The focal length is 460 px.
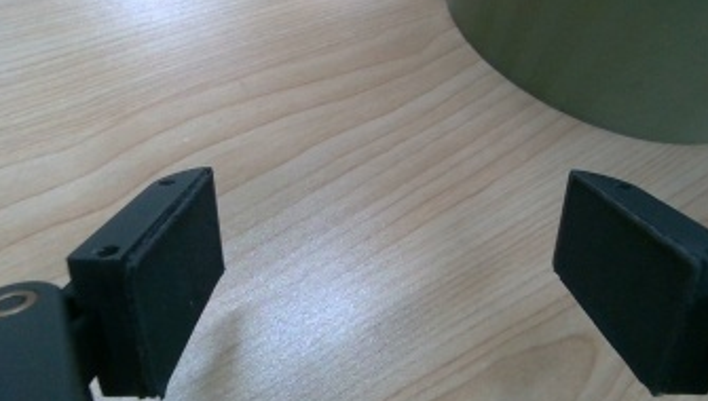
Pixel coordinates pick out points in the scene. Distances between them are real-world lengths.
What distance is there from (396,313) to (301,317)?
0.086ft

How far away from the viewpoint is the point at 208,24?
188 mm

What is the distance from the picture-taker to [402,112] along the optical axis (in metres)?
0.172

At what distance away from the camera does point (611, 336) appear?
8.8 cm

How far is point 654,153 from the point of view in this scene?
6.94 inches

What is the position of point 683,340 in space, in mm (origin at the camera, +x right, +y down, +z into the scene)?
(53, 23, 72)

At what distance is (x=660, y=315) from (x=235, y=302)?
0.097 meters

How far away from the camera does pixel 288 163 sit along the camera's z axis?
0.152 metres

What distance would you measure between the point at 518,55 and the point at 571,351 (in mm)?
114

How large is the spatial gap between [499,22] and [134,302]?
0.168 m

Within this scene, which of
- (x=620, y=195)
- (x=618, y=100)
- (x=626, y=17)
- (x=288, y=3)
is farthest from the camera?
(x=288, y=3)

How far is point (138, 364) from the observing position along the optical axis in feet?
0.239

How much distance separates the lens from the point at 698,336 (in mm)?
72

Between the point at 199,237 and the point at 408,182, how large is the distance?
0.079 metres

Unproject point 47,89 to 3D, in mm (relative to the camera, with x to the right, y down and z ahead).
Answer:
(-104, -38, 157)

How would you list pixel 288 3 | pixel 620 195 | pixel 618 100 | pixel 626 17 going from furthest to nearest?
pixel 288 3
pixel 618 100
pixel 626 17
pixel 620 195

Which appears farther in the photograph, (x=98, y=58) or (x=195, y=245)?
(x=98, y=58)

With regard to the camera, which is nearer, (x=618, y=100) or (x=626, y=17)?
(x=626, y=17)

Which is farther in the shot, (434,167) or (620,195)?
(434,167)

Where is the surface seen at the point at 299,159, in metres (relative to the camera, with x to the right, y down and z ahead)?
(-0.018, -0.014, 0.153)

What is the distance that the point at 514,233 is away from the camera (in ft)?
0.482

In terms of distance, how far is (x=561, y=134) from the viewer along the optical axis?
0.176 metres

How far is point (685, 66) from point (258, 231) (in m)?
0.150
